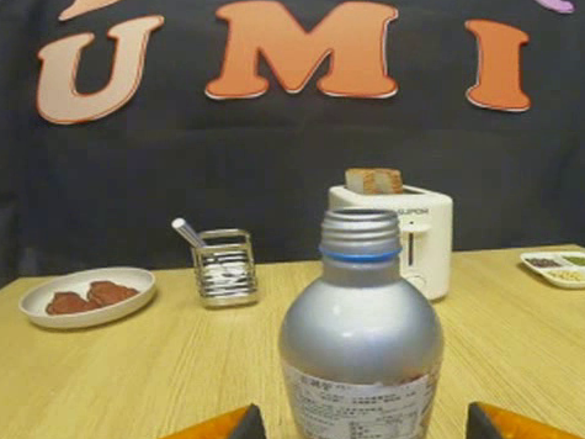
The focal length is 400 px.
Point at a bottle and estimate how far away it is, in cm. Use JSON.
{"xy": [362, 368], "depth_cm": 13.4}
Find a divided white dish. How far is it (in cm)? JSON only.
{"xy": [575, 268], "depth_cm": 52.6}
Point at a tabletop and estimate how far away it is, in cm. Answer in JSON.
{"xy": [49, 392], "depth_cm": 25.2}
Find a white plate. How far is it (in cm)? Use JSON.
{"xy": [88, 295], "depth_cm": 44.7}
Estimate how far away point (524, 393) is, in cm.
26.8
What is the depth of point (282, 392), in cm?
28.4
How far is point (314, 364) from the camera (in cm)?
13.9
